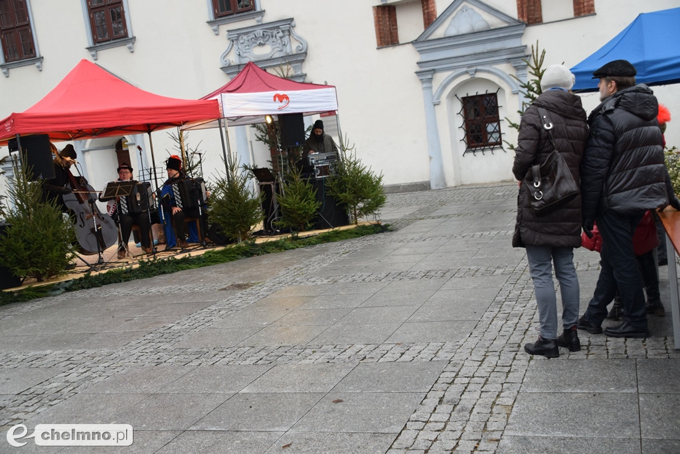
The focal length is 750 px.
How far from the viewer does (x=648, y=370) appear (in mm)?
4367

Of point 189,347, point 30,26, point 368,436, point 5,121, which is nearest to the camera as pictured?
point 368,436

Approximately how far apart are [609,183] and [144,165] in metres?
20.8

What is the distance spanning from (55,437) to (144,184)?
7.61 meters

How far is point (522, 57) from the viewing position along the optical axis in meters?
17.8

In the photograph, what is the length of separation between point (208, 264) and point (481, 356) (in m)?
6.43

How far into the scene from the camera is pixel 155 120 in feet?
35.6

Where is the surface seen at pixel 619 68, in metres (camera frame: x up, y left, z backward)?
(1.06, -1.88, -5.02)

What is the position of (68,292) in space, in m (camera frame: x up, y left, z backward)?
(-0.84, 3.52, -9.66)

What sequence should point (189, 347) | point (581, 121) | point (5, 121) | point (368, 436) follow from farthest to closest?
point (5, 121), point (189, 347), point (581, 121), point (368, 436)

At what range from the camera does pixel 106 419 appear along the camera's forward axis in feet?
15.2

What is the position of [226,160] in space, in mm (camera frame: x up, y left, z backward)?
(1083, 1858, -12156)

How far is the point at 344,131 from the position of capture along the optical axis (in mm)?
20969

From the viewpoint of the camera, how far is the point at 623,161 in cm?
488

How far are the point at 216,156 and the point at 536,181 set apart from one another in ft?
61.6

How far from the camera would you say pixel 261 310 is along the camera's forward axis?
7309mm

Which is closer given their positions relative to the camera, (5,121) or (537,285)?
(537,285)

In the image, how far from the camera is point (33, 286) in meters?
9.71

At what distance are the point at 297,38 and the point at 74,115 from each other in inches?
459

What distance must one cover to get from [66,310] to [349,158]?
245 inches

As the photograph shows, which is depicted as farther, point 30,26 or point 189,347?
point 30,26

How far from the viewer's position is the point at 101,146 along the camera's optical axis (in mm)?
23922

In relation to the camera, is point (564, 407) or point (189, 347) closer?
point (564, 407)
